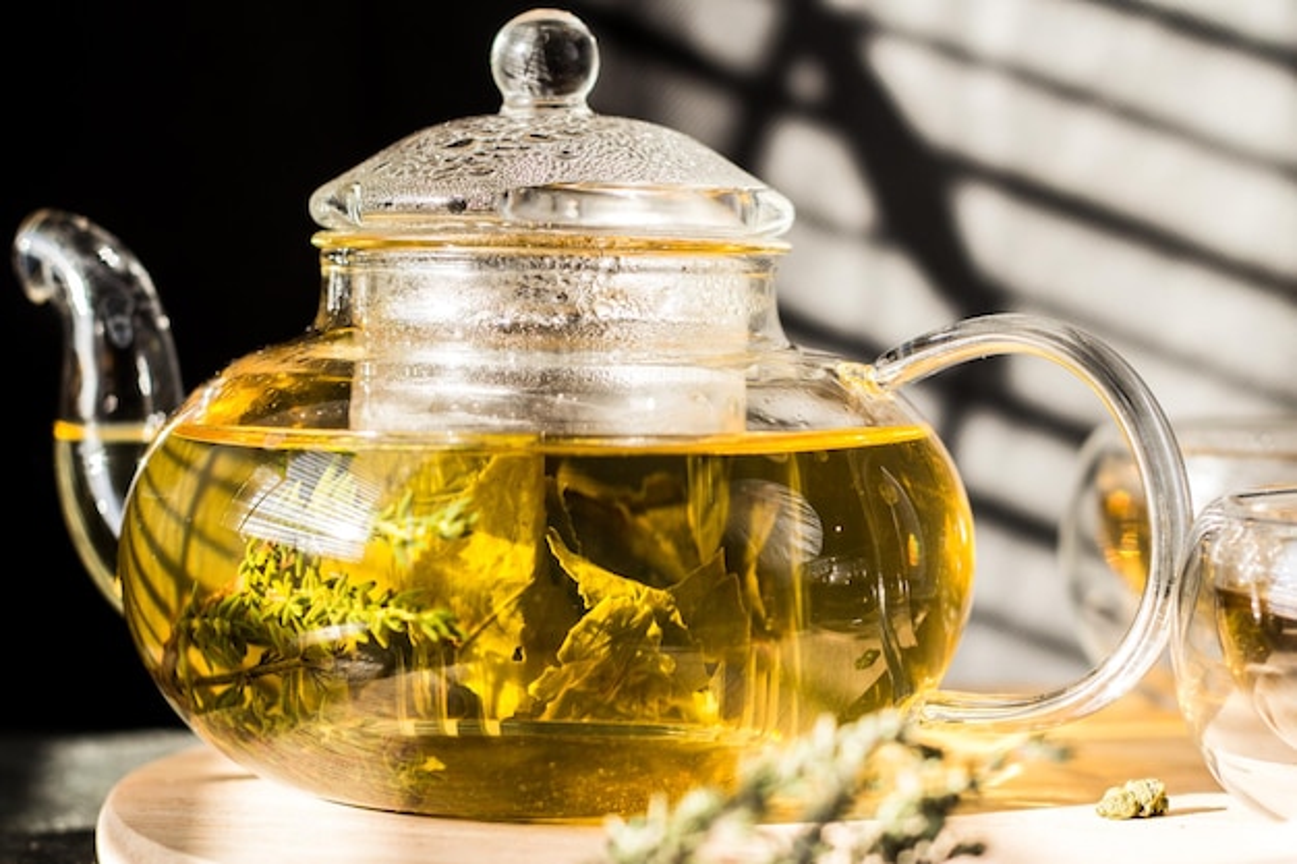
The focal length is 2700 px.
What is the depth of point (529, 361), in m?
0.442
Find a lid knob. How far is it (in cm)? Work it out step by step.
Pixel: (543, 61)
Opposite edges: (496, 83), (593, 38)
Size in the image = sqrt((593 - 496)^2 + (83 - 38)^2) = 107 px
True size: about 1.9 cm
Depth = focal length * true size / size in the image = 2700 * 1.9 / 107 = 47.9 cm
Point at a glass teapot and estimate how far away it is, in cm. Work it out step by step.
Pixel: (545, 475)
Opposite edges: (56, 442), (1184, 533)
Size in the image = sqrt((1184 - 56)^2 + (533 - 442)^2) = 1132 px
True size: about 18.5 cm
Depth = focal length * true size / size in the image = 2700 * 18.5 / 1132 = 44.1 cm
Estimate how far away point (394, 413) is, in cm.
43.7
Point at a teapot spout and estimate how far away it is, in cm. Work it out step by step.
Pixel: (100, 371)
Opposite edges: (83, 218), (117, 603)
Size in the image = sqrt((117 - 83)^2 + (603 - 218)^2) = 386 px
True size: about 7.5 cm
Depth = focal length * true size / size in the image = 2700 * 7.5 / 386 = 52.5 cm
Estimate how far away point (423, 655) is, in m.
0.424
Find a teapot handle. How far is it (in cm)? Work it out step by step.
Pixel: (1153, 475)
Opposite edges: (1041, 318), (1103, 703)
Size in the image = sqrt((1103 - 1041)^2 + (703 - 318)^2) = 390 px
True size: about 6.6 cm
Depth = focal length * true size / size in the image = 2700 * 6.6 / 390 = 45.7 cm
